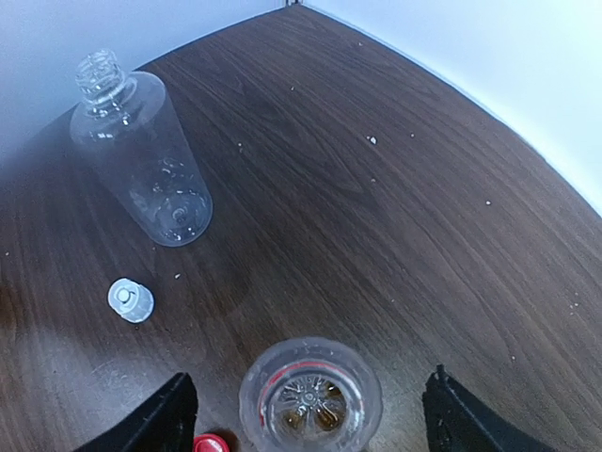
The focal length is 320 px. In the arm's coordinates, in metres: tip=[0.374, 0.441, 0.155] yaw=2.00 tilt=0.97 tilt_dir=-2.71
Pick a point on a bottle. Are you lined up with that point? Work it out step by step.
Bottle: pixel (126, 129)
Where the gripper would land, going straight down: (311, 400)
Gap right in the picture: about -0.103 m
Gap up in the picture: about 0.128 m
Picture right, in the arm's axes = (cos(yaw), sin(yaw)) = (cos(2.00), sin(2.00)) = (-0.416, 0.909)
Picture up, in the arm's axes = (-sin(yaw), cos(yaw)) = (-0.909, -0.416)
Move = gap right * picture right + gap up * picture up = -0.103 * (-0.416, 0.909) + 0.128 * (-0.909, -0.416) = (-0.074, -0.147) m
Target = tip + move = (0.374, 0.441) + (-0.074, -0.147) = (0.300, 0.294) m
Length of the move = sqrt((-0.074)^2 + (-0.147)^2) = 0.165 m
Lined up (within 0.02 m)? 0.165 >= 0.02, so no
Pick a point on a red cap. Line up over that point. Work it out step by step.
Red cap: pixel (205, 440)
Where the gripper would land, going straight down: (311, 400)
Gap right in the picture: about -0.076 m
Gap up in the picture: about -0.034 m
Picture right, in the arm's axes = (cos(yaw), sin(yaw)) = (cos(2.00), sin(2.00)) = (-0.416, 0.909)
Picture up, in the arm's axes = (-sin(yaw), cos(yaw)) = (-0.909, -0.416)
Move = gap right * picture right + gap up * picture up = -0.076 * (-0.416, 0.909) + (-0.034) * (-0.909, -0.416) = (0.063, -0.055) m
Target = tip + move = (0.374, 0.441) + (0.063, -0.055) = (0.437, 0.386) m
Length of the move = sqrt(0.063^2 + (-0.055)^2) = 0.084 m
Lined up before moving (within 0.02 m)? 0.084 >= 0.02, so no
